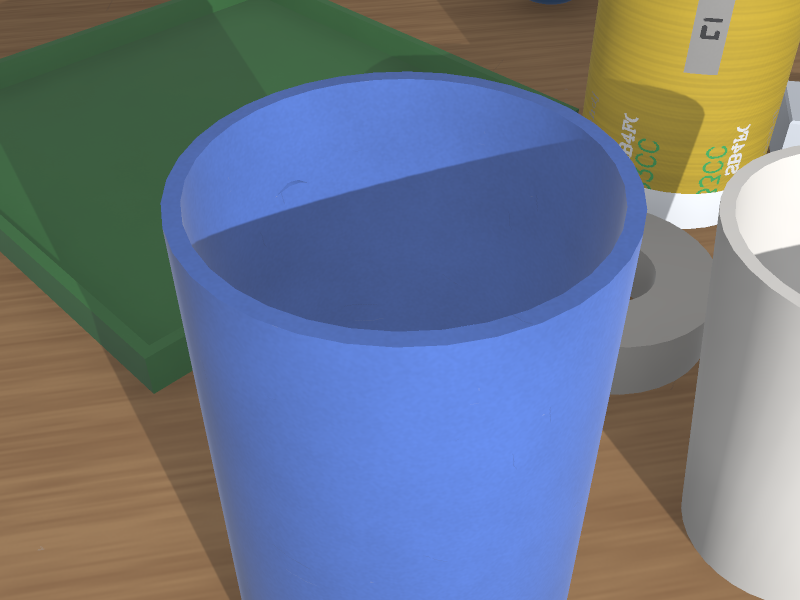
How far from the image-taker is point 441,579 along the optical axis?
0.15 meters

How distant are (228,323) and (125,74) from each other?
12.61 inches

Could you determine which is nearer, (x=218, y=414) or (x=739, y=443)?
(x=218, y=414)

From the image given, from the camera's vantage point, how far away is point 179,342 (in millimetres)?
266

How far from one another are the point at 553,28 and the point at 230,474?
0.36m

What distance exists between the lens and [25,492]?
0.24m

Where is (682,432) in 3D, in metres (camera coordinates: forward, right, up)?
(0.257, 0.079, -0.037)

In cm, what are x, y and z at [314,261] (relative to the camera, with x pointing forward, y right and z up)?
(19.6, -1.8, 0.8)

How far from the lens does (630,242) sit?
135mm

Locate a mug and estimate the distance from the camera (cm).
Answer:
(404, 413), 12.7 cm

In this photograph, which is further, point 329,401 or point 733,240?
point 733,240

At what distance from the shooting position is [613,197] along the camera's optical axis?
0.15 metres

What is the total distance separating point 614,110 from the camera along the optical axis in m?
0.31

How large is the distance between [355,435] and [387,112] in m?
0.07

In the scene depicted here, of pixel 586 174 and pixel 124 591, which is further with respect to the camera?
pixel 124 591

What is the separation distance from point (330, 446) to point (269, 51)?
0.33 m

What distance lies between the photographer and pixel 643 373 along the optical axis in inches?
10.35

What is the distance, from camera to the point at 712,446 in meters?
0.20
